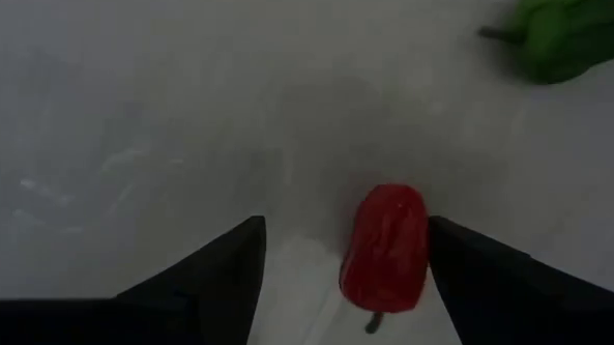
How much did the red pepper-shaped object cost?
The photo gives no price, so I can't tell what it cost.
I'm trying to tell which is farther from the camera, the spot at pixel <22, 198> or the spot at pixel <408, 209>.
Farther: the spot at pixel <22, 198>
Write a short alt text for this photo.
A dim view of a red pepper-shaped object near two dark gripper fingers, with a green object in the top right corner on a grey surface.
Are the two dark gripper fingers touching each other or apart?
Apart
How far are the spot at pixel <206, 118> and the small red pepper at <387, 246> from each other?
Close to 80 mm.
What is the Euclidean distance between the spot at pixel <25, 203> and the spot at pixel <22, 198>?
roughly 2 mm
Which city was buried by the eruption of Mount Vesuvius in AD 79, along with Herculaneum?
Pompeii was buried by the eruption along with Herculaneum.
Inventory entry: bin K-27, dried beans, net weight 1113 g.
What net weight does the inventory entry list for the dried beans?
The entry lists a net weight of 1113 g.
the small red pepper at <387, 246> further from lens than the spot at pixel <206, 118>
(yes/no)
No
